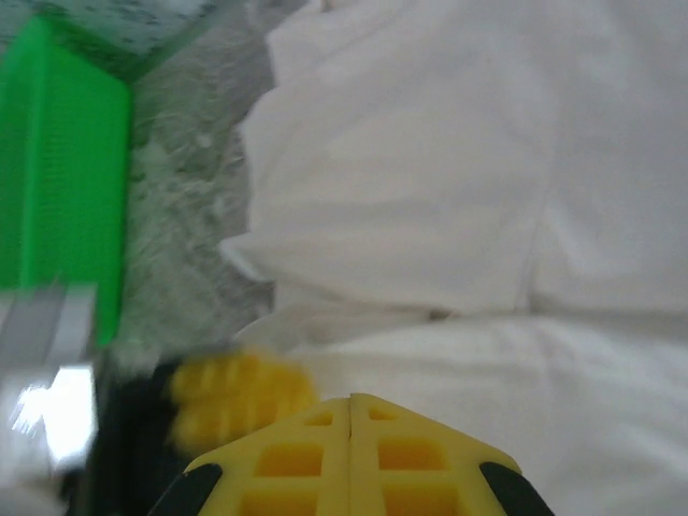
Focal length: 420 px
Camera-to-point at <397, 175> range? Use centimetres. Round it.
23 cm
Need to know if the point at <565, 328> is further from the camera than the point at <320, 320>. True or false?
false
Would you say the point at <343, 176> or the point at <488, 112> is farther from the camera?
the point at <343, 176>
